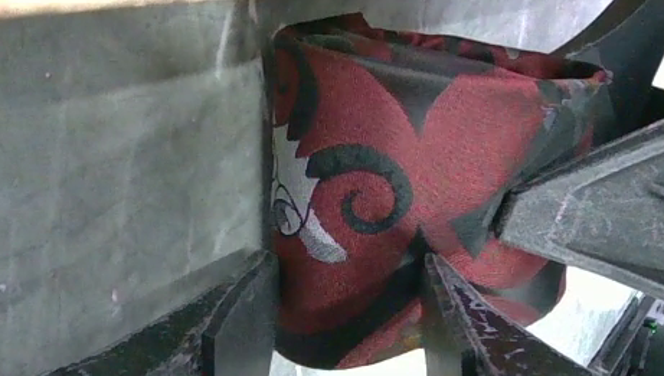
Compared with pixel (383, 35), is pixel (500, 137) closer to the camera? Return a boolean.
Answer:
true
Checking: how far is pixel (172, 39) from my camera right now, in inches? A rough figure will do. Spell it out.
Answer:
five inches
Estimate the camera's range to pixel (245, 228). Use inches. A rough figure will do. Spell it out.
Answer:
six inches
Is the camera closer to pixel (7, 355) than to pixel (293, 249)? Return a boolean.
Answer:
true
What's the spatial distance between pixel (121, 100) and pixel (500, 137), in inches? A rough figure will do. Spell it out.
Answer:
three inches
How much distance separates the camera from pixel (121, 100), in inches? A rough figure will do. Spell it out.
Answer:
five inches
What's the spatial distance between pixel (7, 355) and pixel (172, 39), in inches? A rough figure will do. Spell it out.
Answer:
three inches
